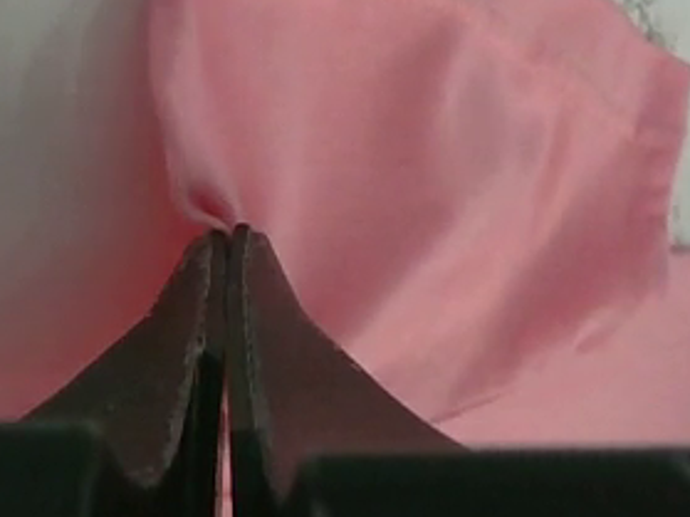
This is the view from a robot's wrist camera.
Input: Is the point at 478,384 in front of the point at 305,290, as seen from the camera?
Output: no
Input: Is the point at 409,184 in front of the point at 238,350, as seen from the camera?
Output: no
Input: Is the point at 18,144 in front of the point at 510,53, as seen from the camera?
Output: yes
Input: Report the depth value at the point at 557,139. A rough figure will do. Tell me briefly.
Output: Around 229 millimetres.
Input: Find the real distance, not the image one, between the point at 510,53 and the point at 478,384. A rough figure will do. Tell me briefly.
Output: Around 81 millimetres.
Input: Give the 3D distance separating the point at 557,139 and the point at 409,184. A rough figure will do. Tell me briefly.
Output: They're about 49 millimetres apart.
